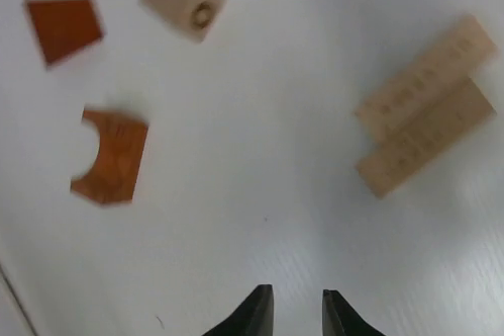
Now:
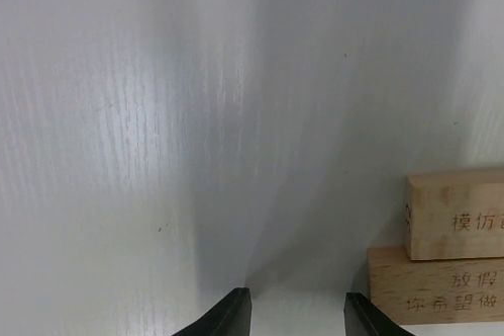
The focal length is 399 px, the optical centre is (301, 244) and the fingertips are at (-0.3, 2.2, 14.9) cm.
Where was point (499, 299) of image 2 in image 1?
[432, 138]
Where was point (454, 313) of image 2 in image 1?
[414, 163]
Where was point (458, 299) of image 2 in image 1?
[410, 153]
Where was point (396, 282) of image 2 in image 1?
[375, 164]
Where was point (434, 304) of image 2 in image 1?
[400, 164]
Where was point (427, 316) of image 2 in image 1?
[401, 173]
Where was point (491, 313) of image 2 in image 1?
[435, 149]
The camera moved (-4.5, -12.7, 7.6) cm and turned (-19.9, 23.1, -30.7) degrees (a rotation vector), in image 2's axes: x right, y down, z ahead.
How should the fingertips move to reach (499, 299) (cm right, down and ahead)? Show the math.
In image 1: (432, 138)
Lens distortion: small
Without the rotation = (432, 138) rotated by (19.9, -23.1, 30.7) degrees = (354, 38)
Disparity in y = 38 - 299 = -261 px
Pixels from centre = 38 - 244 = -206 px
Depth = (focal length * move down - pixels from centre * move ahead) / disparity = (399 * (-12.7) - (-206) * 7.6) / (-261) = (-5067.3 - (-1565.6)) / (-261) = -3501.7 / (-261) = 13.4 cm
Right of the camera = (x - centre x) * depth / focal length = (499 - 301) * 13.4 / 399 = 6.6 cm
Down from the camera = (y - centre y) * depth / focal length = (299 - 244) * 13.4 / 399 = 1.8 cm
From the fingertips = (right, down, depth) - fingertips = (6.6, 1.8, 13.4) - (-0.3, 2.2, 14.9) = (6.9, -0.4, -1.5) cm
Would the fingertips close on that exact spot? no
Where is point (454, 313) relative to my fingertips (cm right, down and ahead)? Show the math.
In image 1: (414, 163)
Lens distortion: small
Without the rotation = (414, 163) rotated by (19.9, -23.1, 30.7) degrees = (325, 50)
Disparity in y = 50 - 313 = -263 px
Pixels from centre = 50 - 244 = -194 px
Depth = (focal length * move down - pixels from centre * move ahead) / disparity = (399 * (-12.7) - (-194) * 7.6) / (-263) = (-5067.3 - (-1474.4)) / (-263) = -3592.9 / (-263) = 13.7 cm
Right of the camera = (x - centre x) * depth / focal length = (454 - 301) * 13.7 / 399 = 5.3 cm
Down from the camera = (y - centre y) * depth / focal length = (313 - 244) * 13.7 / 399 = 2.4 cm
From the fingertips = (right, down, depth) - fingertips = (5.3, 2.4, 13.7) - (-0.3, 2.2, 14.9) = (5.6, 0.2, -1.2) cm
Would the fingertips close on that exact spot? no
